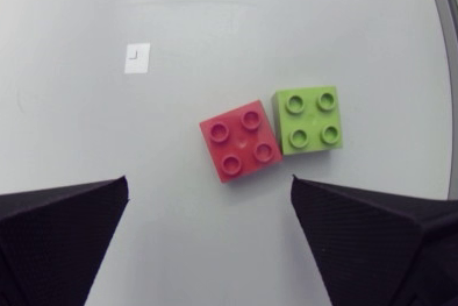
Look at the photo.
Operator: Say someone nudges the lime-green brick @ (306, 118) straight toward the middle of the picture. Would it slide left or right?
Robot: Left
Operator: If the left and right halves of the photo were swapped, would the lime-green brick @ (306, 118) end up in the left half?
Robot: Yes
